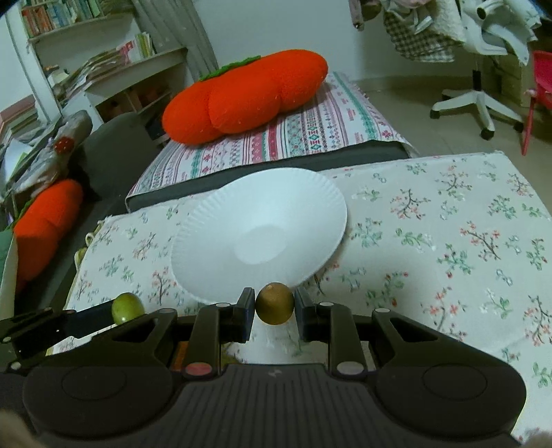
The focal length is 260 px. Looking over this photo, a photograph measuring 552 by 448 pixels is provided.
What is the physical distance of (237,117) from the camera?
1.262 feet

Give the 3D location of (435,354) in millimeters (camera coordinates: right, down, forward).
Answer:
(44, 33, 55)

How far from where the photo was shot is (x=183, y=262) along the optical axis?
0.287m

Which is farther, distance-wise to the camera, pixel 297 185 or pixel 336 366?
pixel 297 185

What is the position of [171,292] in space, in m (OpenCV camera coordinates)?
(-0.131, 0.074, 0.307)

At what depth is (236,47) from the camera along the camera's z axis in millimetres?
1473

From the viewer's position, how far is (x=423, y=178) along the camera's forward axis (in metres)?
0.312

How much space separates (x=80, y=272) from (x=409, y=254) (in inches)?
20.80

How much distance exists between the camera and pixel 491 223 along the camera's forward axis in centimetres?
22.6

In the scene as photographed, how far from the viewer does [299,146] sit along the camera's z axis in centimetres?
39.1

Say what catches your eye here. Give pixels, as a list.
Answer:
- bookshelves [86, 45]

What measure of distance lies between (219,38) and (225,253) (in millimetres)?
1854

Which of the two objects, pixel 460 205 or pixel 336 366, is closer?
pixel 336 366

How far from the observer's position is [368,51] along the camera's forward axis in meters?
1.317

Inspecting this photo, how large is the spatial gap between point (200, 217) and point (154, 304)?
0.132 meters

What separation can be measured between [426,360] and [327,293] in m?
0.195

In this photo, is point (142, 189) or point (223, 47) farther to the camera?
point (223, 47)

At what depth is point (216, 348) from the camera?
0.066 metres
